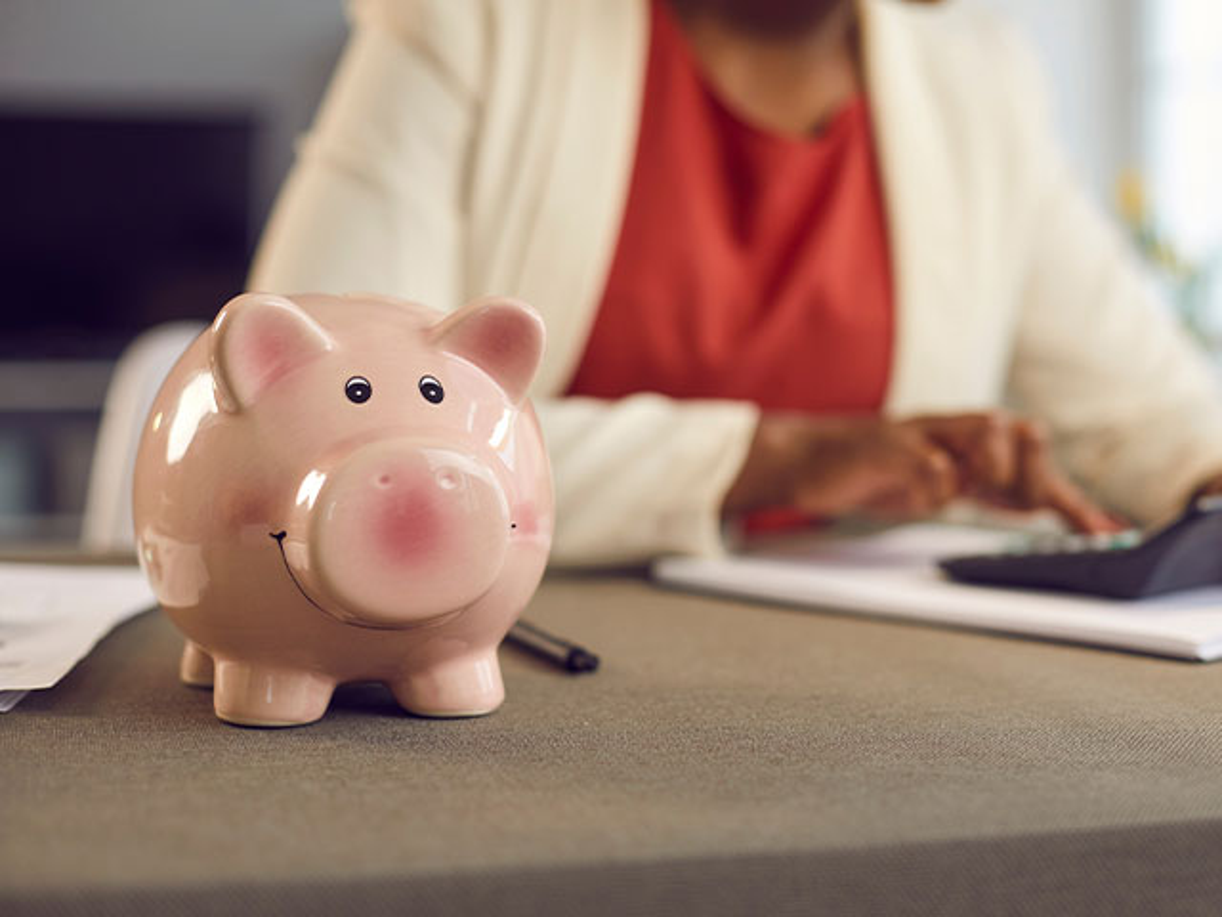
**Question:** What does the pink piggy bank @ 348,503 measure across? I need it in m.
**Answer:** Somewhere near 0.116 m.

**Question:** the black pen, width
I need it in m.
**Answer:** Somewhere near 0.008 m.

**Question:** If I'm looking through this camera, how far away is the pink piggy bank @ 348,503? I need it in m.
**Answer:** 0.514 m.

